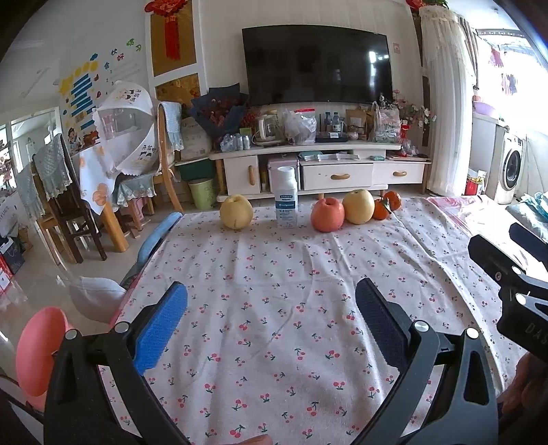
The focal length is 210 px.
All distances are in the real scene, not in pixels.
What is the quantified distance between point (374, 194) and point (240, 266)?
1.535 meters

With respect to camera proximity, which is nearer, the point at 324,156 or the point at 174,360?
the point at 174,360

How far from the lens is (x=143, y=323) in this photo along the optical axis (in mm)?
67

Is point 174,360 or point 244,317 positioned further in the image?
point 244,317

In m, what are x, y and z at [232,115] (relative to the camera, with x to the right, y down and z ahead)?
(-0.268, -0.758, 1.322)

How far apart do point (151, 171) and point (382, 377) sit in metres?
1.573

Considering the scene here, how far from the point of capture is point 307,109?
4.276 feet

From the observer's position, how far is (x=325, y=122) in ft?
4.974

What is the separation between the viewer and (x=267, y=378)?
200 mm

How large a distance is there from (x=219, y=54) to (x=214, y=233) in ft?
5.207

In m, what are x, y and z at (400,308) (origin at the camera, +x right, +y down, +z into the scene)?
(0.057, 0.037, 0.074)

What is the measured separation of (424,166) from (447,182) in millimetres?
254

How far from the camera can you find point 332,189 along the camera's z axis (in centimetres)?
149.7

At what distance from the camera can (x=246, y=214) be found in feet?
1.577

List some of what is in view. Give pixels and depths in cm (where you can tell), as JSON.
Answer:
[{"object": "red apple", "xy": [327, 215], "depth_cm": 42.8}, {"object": "yellow pear", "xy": [235, 211], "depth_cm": 47.0}, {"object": "white-bagged bin", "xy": [96, 298]}, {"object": "cherry-print tablecloth", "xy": [274, 308], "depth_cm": 29.6}, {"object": "white plastic bottle", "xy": [286, 198], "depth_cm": 44.6}]

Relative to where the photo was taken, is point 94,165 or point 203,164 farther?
point 203,164

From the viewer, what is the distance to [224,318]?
28.5cm

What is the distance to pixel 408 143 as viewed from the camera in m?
1.360
